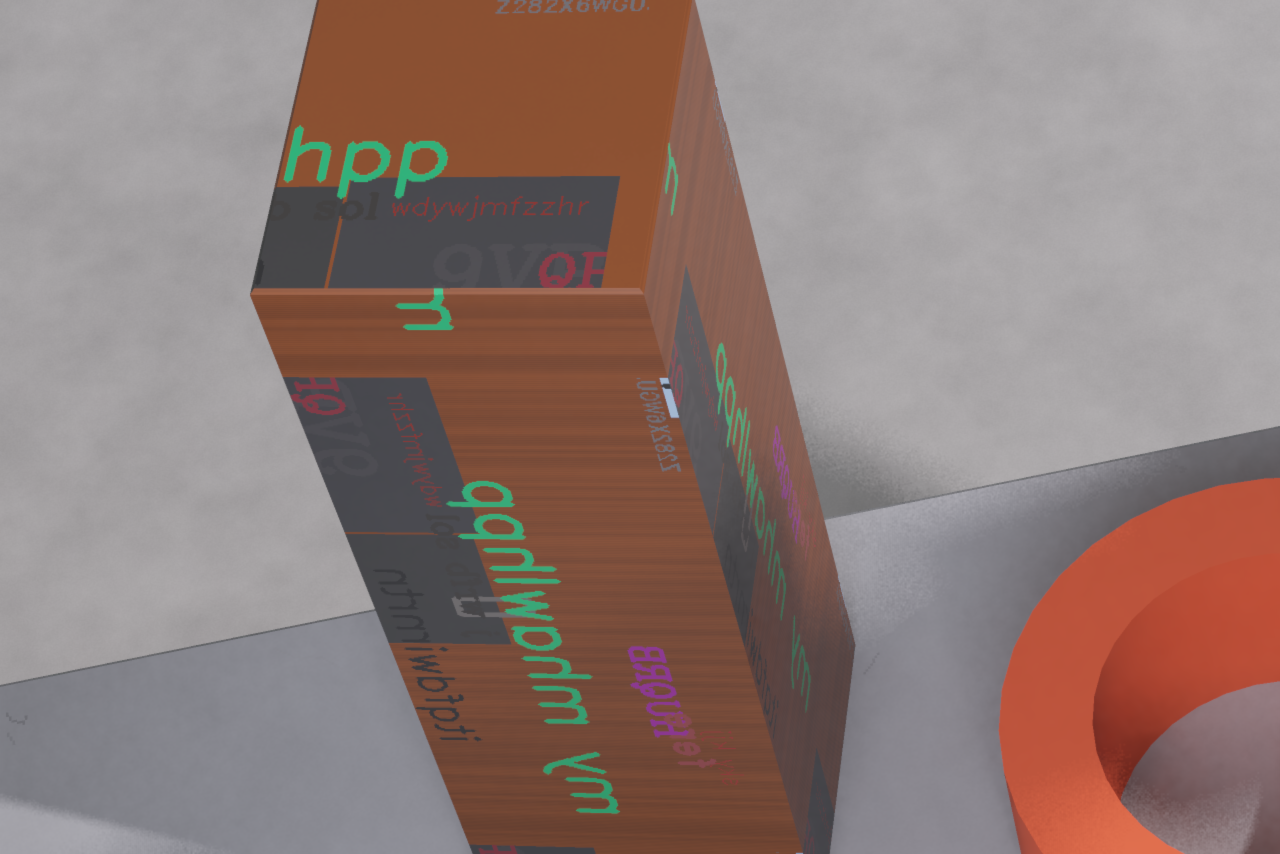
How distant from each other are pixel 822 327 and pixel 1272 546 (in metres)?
1.112

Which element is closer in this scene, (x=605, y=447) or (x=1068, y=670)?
(x=605, y=447)

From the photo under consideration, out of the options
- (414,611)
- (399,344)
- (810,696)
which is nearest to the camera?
(399,344)

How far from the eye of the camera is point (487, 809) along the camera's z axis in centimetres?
92.1

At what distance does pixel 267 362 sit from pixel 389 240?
1292mm

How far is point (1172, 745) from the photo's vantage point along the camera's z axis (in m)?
0.951

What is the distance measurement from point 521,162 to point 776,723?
15.2 centimetres

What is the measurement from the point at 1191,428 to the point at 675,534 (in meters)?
1.153

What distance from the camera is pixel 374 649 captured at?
1.002 m

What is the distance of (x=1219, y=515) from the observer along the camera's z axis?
3.036ft

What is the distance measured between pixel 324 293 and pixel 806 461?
16.7 centimetres

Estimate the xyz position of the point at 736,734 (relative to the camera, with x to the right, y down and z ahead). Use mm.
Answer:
(19, 61, 884)

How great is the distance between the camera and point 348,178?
79.6cm

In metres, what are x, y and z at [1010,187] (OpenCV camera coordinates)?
(0.170, -0.110, 2.056)

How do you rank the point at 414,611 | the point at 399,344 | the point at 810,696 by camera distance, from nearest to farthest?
the point at 399,344 < the point at 414,611 < the point at 810,696

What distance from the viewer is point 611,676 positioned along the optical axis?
87.3 cm

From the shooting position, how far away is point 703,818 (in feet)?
2.995

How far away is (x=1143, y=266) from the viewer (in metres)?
2.016

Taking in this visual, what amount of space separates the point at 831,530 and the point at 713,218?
0.185 m

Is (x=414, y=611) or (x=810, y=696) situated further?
(x=810, y=696)

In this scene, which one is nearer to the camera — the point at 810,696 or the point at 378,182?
the point at 378,182

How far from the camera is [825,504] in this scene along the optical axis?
6.460 ft

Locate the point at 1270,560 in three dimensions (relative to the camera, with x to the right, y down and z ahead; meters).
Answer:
(0.129, 0.027, 0.920)
